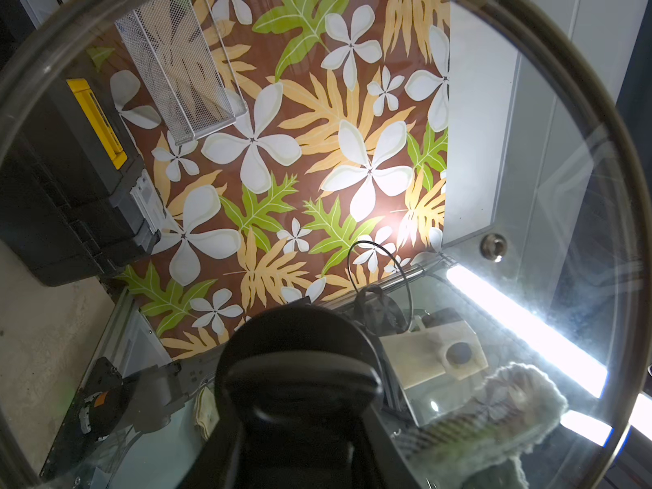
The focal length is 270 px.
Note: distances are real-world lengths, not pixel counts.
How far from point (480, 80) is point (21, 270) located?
3.408 ft

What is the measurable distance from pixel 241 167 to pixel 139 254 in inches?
11.24

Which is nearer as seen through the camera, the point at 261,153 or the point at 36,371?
the point at 36,371

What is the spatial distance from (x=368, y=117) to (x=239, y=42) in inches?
12.92

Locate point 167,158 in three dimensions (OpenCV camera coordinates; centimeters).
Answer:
(-34.7, -17.5, 56.4)

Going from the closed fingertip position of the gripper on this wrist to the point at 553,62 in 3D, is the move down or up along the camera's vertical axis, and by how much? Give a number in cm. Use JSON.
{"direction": "up", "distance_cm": 10.7}

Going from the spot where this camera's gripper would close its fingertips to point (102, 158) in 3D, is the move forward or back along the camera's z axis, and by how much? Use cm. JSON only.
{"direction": "forward", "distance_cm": 27.6}

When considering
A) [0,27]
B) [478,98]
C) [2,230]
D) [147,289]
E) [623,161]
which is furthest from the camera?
[478,98]

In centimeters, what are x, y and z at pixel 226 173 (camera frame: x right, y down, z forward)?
(-23.3, -15.6, 61.7)

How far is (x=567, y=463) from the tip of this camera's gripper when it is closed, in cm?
12.8

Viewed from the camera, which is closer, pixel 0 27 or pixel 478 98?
pixel 0 27

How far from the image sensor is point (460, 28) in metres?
0.67

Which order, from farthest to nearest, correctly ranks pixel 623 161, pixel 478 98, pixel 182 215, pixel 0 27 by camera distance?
pixel 478 98 → pixel 182 215 → pixel 0 27 → pixel 623 161

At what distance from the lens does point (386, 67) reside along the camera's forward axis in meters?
0.65

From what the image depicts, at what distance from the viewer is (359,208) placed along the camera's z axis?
780 millimetres

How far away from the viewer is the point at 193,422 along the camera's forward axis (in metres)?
0.77

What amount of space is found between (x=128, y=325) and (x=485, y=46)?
107.8cm

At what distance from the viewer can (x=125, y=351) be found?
0.57 metres

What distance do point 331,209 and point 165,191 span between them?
41.1cm

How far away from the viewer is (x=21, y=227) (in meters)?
0.36

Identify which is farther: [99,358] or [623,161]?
[99,358]

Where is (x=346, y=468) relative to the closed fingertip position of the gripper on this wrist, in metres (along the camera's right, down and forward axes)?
(0.014, 0.013, -0.013)

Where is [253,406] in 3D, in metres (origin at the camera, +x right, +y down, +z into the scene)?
(-0.022, 0.046, 0.082)

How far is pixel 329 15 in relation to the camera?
0.56m

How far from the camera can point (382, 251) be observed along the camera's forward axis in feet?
2.88

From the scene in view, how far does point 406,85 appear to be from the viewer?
26.85 inches

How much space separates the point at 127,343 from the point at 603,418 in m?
0.74
